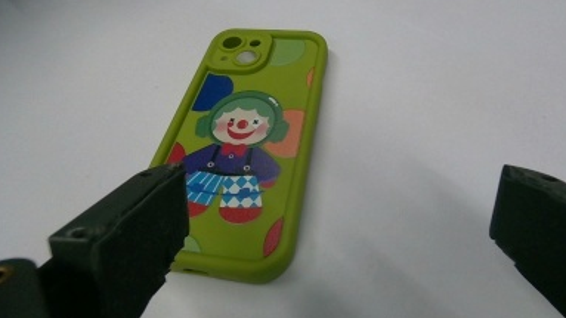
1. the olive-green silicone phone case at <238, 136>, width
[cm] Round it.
7
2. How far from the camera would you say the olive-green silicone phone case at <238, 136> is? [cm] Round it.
16
